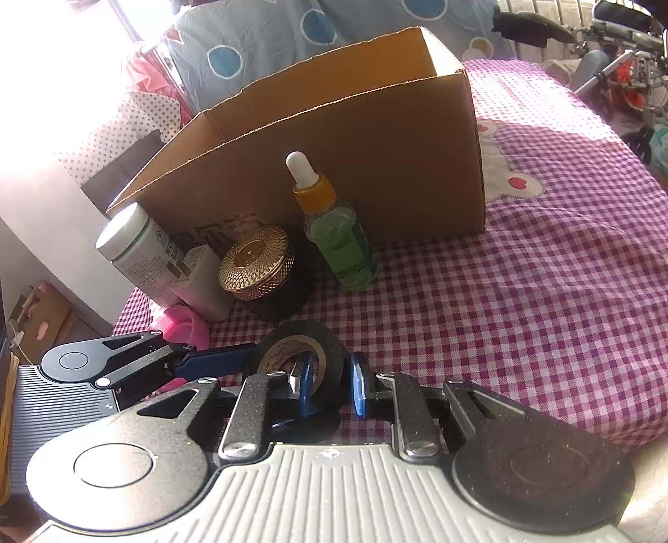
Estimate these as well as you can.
- What's the distance to the surface at (x=136, y=358) from the camera position? Say it as you would aloud.
- fifteen centimetres
- Which is closer to the camera if you compare the surface at (x=476, y=130) and the surface at (x=104, y=244)?
- the surface at (x=476, y=130)
- How far from the camera would you say the surface at (x=564, y=469) is? Say it as you would aloud.
- four centimetres
- If I drew a straight line from the surface at (x=564, y=469) to the surface at (x=338, y=336), how long would it be? Say it as you would aloud.
- fifteen centimetres
- What's the distance from my viewpoint to the surface at (x=338, y=336)? Say it as you would aloud.
- nineteen centimetres
- Can you tell how far the surface at (x=510, y=362) is from the camera? Say it as you would aloud.
- fourteen centimetres
- What is the distance between the camera and the surface at (x=360, y=139)? Say it as you would aloud.
- fifteen centimetres
- Please estimate how far the surface at (x=136, y=358) lies from the surface at (x=476, y=130). Say it as you would aloud.
- twenty-two centimetres
